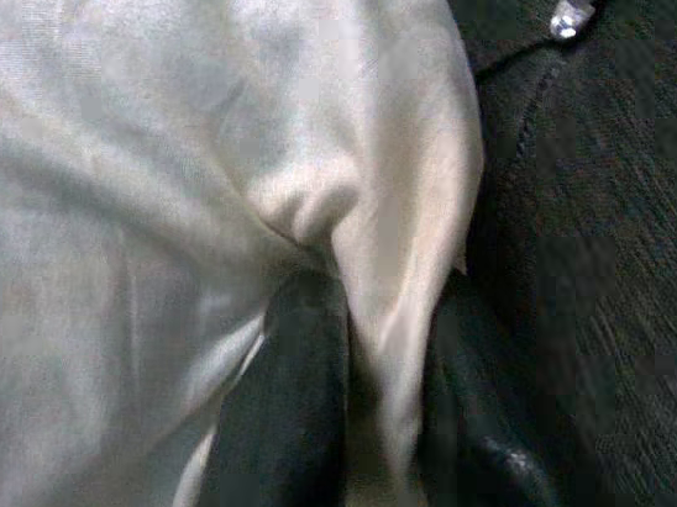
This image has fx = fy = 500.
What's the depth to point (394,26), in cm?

That's 7.9 centimeters.

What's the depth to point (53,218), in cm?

That's 7.7 centimeters.

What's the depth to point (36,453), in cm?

That's 7.2 centimeters.

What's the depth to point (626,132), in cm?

That's 10.5 centimeters.

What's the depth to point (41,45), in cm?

That's 7.8 centimeters.

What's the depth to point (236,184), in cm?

That's 8.4 centimeters.

